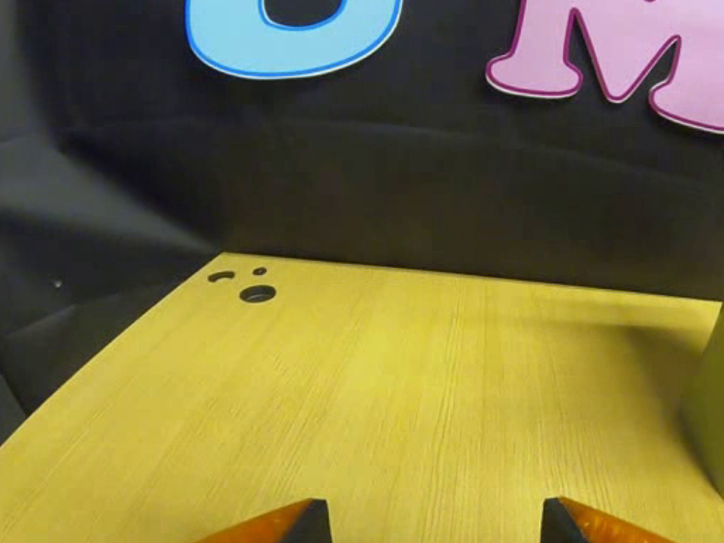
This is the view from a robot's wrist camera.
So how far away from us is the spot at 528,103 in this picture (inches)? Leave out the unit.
19.6
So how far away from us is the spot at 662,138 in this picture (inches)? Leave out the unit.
18.4
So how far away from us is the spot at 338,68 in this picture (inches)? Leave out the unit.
20.3
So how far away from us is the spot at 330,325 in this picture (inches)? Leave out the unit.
22.8
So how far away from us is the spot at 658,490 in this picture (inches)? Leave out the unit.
11.5
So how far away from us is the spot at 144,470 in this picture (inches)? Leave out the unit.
13.5
